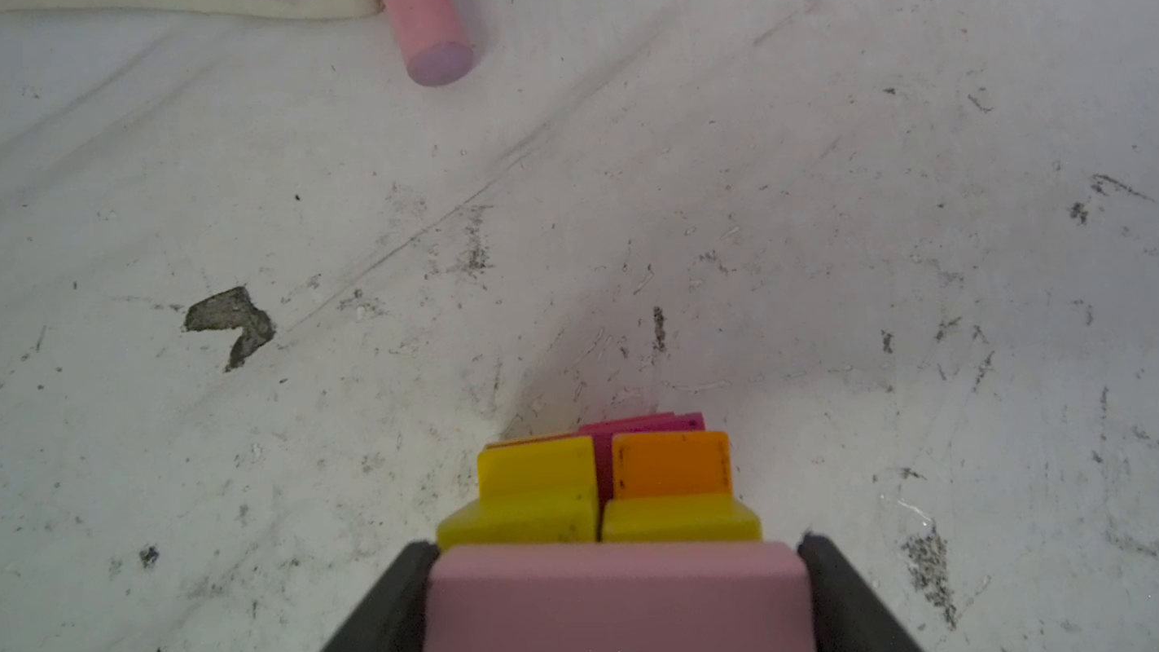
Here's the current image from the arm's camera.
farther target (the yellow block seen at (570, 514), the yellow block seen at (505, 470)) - the yellow block seen at (505, 470)
